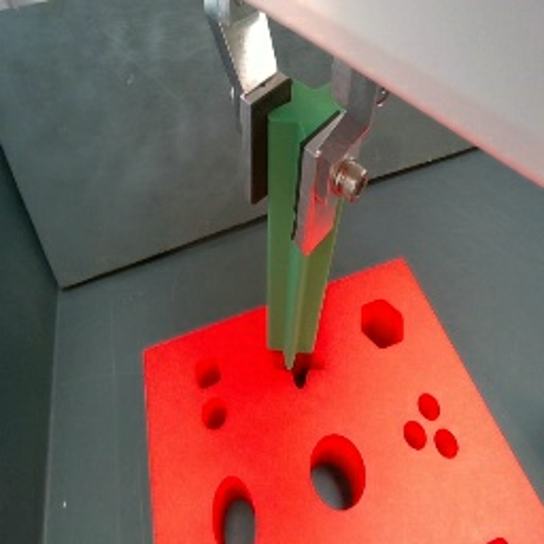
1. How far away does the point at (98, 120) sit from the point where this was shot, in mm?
about 336 mm
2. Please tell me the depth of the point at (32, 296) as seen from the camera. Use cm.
about 31 cm
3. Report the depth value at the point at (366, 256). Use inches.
about 14 in
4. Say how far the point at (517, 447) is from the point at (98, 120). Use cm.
about 44 cm
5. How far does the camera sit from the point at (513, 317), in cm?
about 32 cm
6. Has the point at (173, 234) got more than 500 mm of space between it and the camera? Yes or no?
no
